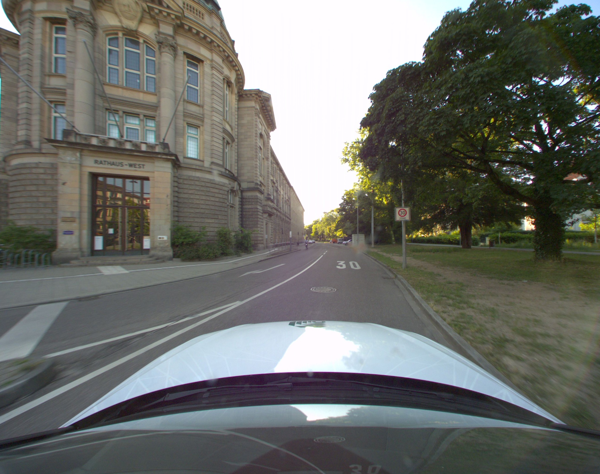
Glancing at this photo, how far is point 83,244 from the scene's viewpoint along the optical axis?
43.4ft

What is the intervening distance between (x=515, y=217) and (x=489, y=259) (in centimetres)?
1077

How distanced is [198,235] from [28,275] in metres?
8.10

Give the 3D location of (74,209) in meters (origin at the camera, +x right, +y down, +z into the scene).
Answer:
(-13.27, -1.49, 12.96)

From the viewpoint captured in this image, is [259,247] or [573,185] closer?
[573,185]

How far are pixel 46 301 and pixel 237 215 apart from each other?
1633 cm

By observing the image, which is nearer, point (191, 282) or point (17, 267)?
point (191, 282)

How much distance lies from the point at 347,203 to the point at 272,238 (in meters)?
20.8

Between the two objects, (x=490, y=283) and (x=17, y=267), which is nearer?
(x=490, y=283)

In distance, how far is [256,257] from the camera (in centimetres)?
1765

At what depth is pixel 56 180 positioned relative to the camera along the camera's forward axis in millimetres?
13871

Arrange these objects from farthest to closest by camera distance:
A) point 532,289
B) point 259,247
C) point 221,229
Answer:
1. point 259,247
2. point 221,229
3. point 532,289

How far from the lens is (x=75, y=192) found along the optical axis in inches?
511

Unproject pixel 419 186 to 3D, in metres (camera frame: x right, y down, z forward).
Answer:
(6.07, -2.58, 11.87)

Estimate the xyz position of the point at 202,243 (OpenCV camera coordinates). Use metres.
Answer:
(-7.75, 0.59, 17.08)

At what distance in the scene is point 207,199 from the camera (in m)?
17.5

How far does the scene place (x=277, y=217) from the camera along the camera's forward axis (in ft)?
137

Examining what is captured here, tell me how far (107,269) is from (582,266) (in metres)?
21.1

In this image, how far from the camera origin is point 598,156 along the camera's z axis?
17.6 feet

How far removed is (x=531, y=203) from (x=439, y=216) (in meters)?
11.5

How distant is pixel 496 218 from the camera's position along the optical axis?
1836 cm

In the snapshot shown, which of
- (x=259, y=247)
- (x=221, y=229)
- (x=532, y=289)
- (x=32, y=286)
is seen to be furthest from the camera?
(x=259, y=247)

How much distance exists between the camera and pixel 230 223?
20366 millimetres
